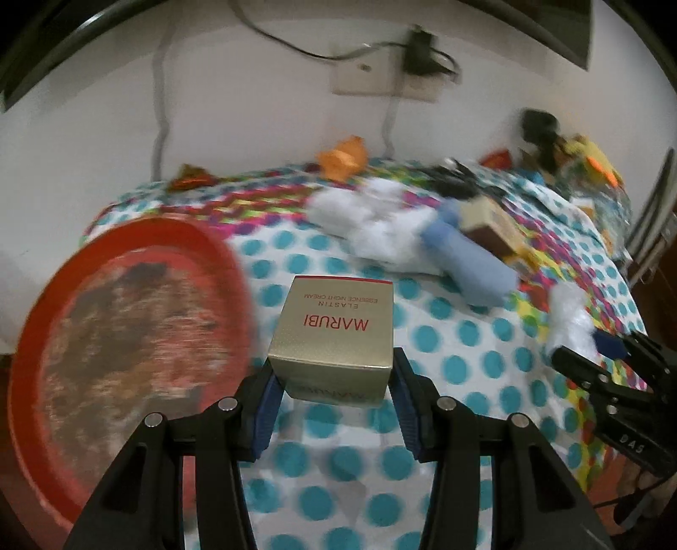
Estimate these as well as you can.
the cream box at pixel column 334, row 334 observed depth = 9.7 cm
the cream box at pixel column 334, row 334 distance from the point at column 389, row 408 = 9.5 cm
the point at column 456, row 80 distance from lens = 28.8 cm
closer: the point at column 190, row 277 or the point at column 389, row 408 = the point at column 389, row 408
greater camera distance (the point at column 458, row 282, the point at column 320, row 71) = the point at column 320, row 71
